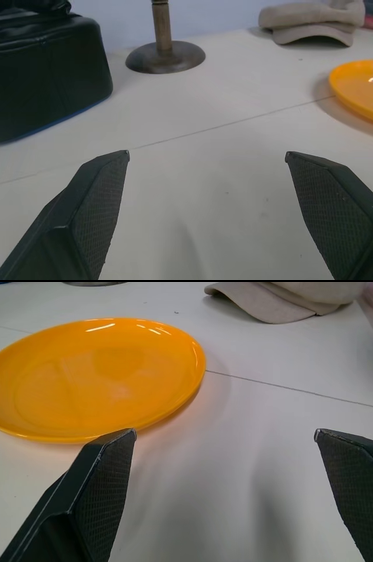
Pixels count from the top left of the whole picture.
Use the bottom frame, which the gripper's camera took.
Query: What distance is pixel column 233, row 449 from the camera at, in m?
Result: Maybe 0.196 m.
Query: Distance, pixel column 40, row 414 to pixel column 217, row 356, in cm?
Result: approx 19.7 cm
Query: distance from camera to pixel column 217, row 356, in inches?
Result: Estimated at 12.0 in.
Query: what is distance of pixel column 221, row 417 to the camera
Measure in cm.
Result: It's roughly 22.4 cm from the lens.
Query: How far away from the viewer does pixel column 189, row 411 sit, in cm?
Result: The depth is 22.9 cm.
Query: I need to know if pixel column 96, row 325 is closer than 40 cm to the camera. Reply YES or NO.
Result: YES.
